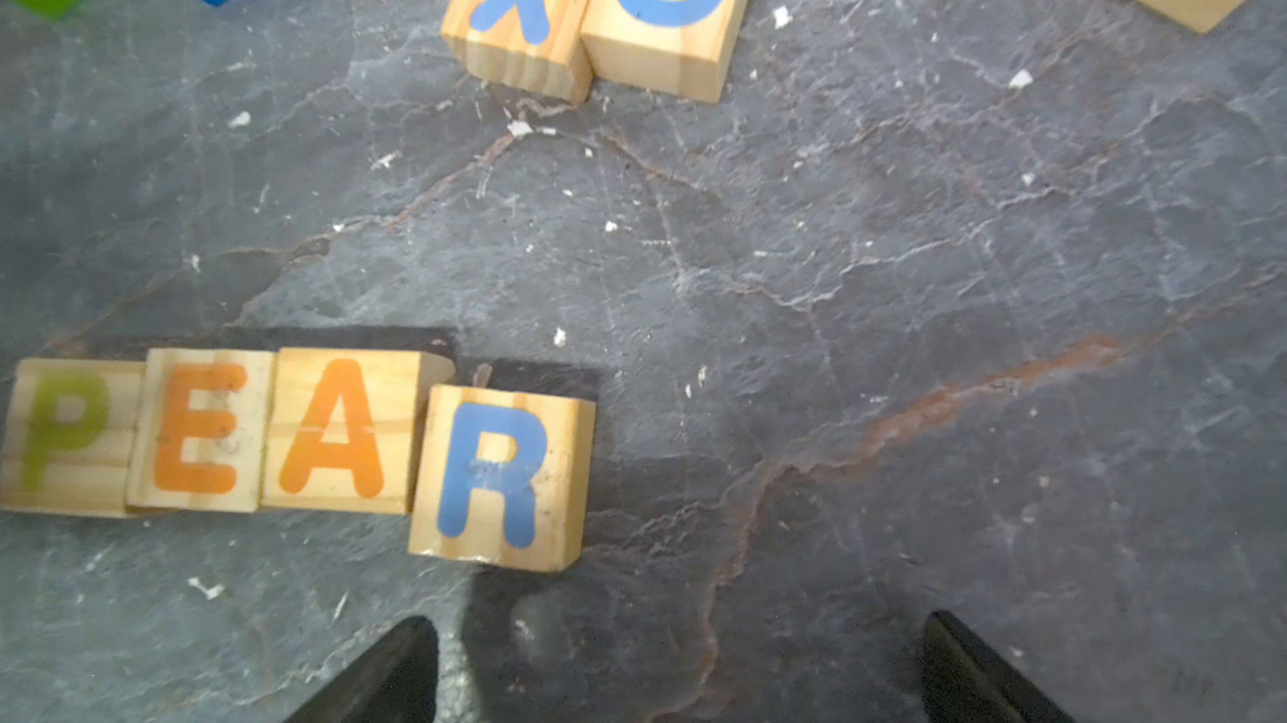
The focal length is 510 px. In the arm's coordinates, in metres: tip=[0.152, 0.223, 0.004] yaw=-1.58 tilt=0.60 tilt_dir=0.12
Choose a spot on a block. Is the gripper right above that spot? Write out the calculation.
Block: pixel (506, 444)
Spot straight below the gripper: (684, 648)
Error right in the picture ≈ -0.031 m
Error up in the picture ≈ 0.037 m
Picture right, in the arm's axes = (cos(yaw), sin(yaw)) = (cos(-1.58), sin(-1.58)) = (-0.009, -1.000)
Picture up, in the arm's axes = (-sin(yaw), cos(yaw)) = (1.000, -0.009)
Move = error right * picture right + error up * picture up = -0.031 * (-0.009, -1.000) + 0.037 * (1.000, -0.009) = (0.037, 0.031) m
New position = tip + move = (0.152, 0.223) + (0.037, 0.031) = (0.189, 0.254) m
Distance to move = sqrt(0.037^2 + 0.031^2) = 0.048 m
Lined up (within 0.02 m)? 0.048 >= 0.02, so no
